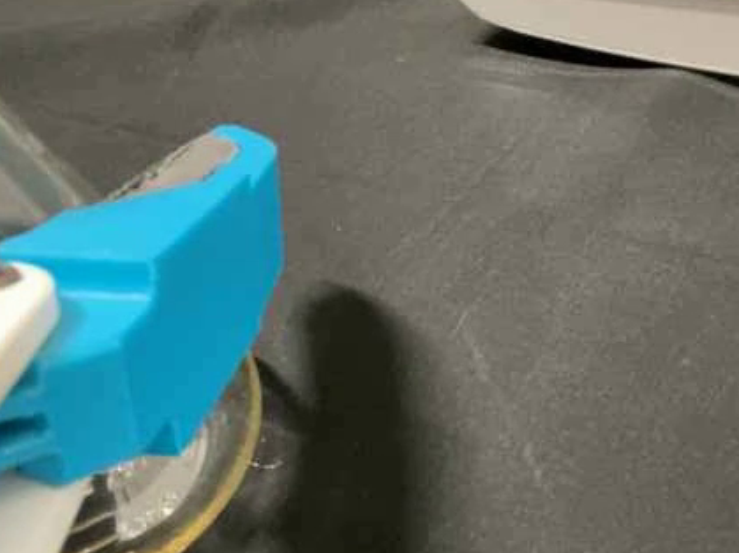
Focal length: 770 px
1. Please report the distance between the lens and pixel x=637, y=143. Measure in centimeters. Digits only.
24.7
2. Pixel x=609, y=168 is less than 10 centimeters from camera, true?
no
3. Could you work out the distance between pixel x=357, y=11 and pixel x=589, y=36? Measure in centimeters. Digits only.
11.7
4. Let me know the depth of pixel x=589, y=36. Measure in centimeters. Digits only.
28.2
